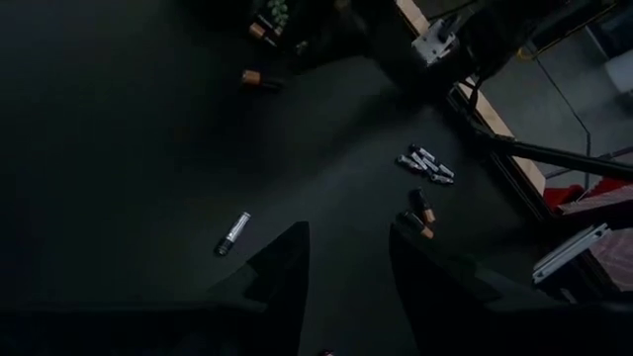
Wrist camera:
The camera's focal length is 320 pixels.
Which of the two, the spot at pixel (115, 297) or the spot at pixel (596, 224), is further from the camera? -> the spot at pixel (596, 224)
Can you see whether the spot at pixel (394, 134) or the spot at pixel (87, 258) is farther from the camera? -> the spot at pixel (394, 134)
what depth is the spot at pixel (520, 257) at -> 556 mm
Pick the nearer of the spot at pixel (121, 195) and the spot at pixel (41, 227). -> the spot at pixel (41, 227)
